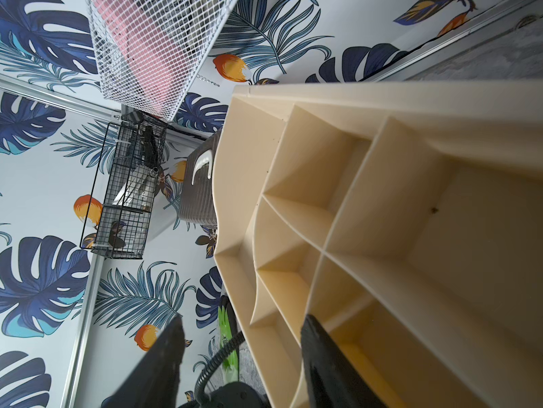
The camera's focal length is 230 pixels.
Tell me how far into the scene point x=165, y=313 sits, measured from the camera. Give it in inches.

Around 28.1 inches.

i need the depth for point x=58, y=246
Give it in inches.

Around 21.9 inches.

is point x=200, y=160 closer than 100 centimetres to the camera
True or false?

True.

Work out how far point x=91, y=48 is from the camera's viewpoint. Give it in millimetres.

Around 399 millimetres.

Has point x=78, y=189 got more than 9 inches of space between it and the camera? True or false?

True.

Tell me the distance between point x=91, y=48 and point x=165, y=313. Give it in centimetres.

Around 69.0 centimetres.

